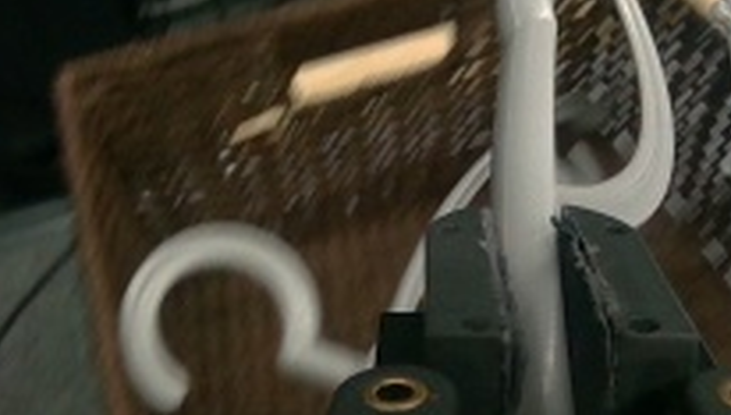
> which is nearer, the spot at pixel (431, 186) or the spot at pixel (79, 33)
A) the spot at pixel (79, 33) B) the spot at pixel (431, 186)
B
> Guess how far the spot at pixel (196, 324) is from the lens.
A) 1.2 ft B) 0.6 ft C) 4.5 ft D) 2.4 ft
A
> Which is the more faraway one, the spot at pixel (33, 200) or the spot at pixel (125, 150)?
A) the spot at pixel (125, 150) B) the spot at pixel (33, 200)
B
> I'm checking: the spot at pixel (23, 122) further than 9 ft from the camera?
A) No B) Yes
A
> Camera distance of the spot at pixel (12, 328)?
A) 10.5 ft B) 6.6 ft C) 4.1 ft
C
